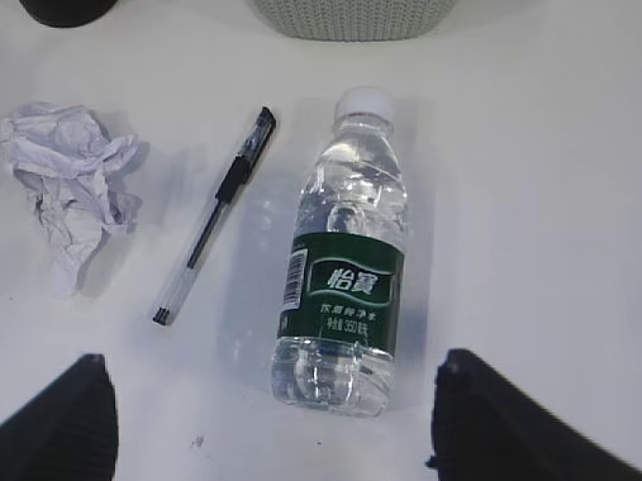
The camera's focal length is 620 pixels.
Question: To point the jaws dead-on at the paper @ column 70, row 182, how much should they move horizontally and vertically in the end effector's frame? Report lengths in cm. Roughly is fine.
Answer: Shift 11cm left and 4cm down.

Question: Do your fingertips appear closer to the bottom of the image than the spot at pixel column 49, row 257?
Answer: Yes.

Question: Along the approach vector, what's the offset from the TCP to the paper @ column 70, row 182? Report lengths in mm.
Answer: Looks like 235mm.

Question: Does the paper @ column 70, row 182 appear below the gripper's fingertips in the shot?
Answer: No.

